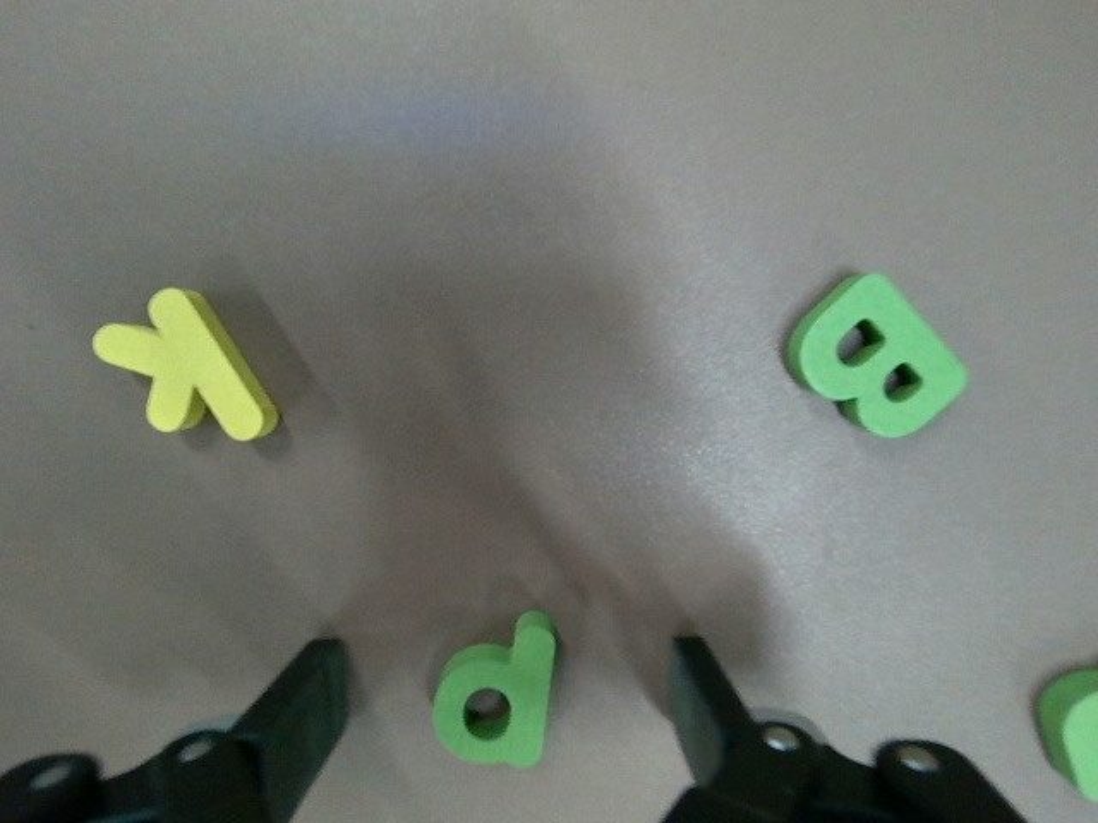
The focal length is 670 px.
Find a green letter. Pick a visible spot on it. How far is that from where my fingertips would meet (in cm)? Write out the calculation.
Where the fingertips would meet: pixel (508, 655), depth ≈ 16.4 cm
Green letter: pixel (867, 304), depth ≈ 12.9 cm
Ahead = object depth - fingertip depth = 12.9 - 16.4 = -3.5 cm
Right of the fingertips ≈ 7.2 cm
Down from the fingertips ≈ -8.1 cm
Straight-line distance = √(ahead² + right² + down²) = √((-3.5)² + 7.2² + (-8.1)²) = 11.4 cm
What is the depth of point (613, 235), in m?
0.13
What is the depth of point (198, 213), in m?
0.13
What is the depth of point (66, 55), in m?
0.13
